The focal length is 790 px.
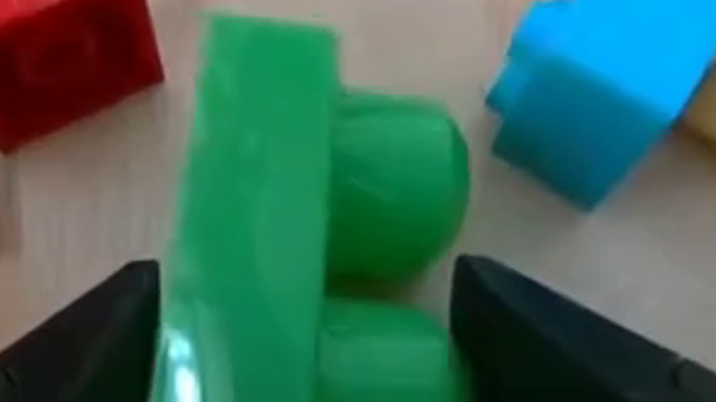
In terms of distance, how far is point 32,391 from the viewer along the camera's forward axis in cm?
6.6

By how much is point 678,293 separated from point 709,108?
0.096 feet

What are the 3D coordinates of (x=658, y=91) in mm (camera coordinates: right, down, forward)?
(38, -14, 107)

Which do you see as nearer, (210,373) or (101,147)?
(210,373)

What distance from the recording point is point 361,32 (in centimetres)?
14.4

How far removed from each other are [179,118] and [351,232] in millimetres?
45

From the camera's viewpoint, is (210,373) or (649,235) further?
(649,235)

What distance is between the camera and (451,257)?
0.128 m

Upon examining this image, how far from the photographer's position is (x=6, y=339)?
115mm

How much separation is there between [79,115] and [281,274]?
2.40 inches

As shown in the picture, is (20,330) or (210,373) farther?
(20,330)

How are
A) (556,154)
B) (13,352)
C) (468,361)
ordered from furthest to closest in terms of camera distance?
1. (556,154)
2. (468,361)
3. (13,352)

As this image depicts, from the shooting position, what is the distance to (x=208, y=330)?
0.085 metres

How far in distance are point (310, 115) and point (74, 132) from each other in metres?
0.053

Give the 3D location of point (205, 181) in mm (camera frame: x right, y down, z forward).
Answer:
(-18, -2, 92)

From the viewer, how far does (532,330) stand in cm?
8.6

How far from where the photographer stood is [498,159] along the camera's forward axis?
0.136m

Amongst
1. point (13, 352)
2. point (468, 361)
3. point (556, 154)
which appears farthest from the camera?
point (556, 154)

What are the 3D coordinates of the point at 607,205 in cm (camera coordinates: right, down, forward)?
(3.9, 0.1, 13.4)

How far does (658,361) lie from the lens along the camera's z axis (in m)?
0.079

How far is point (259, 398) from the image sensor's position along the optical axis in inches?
3.29

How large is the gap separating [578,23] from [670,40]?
0.012 metres

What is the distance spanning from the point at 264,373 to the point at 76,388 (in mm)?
23
